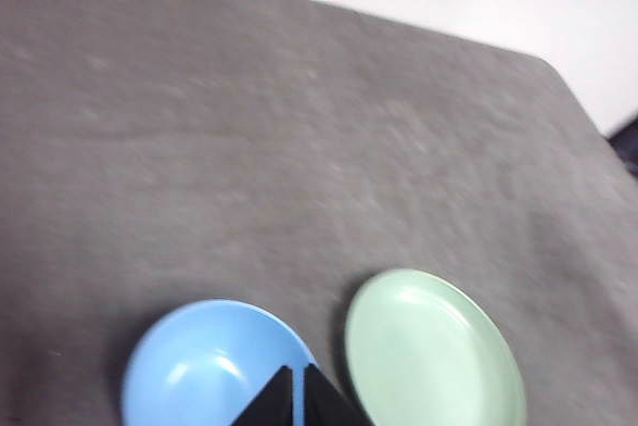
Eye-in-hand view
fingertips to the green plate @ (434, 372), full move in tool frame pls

Right 13.0 centimeters, down 19.7 centimeters and forward 30.5 centimeters.

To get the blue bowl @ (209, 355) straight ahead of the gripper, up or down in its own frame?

Down.

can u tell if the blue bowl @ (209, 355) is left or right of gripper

Left.

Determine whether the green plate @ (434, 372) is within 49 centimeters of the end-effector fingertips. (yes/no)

Yes.

